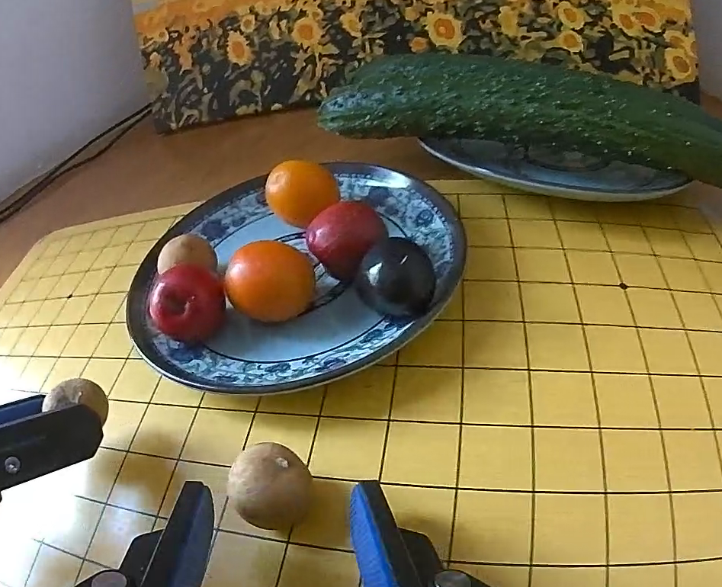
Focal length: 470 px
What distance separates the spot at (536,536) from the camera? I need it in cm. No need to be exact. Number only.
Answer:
11
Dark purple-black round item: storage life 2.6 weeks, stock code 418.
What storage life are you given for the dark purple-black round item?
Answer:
2.6 weeks
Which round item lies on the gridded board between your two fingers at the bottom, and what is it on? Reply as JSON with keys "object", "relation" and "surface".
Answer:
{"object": "brown round fruit", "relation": "on", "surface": "yellow gridded board"}
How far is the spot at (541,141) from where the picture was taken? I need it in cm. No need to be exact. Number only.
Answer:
21
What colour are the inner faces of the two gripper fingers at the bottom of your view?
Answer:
Blue
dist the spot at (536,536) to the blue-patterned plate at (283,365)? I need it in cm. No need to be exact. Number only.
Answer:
10
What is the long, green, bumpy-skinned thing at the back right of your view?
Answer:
A cucumber
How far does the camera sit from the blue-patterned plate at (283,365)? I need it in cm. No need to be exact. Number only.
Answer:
17
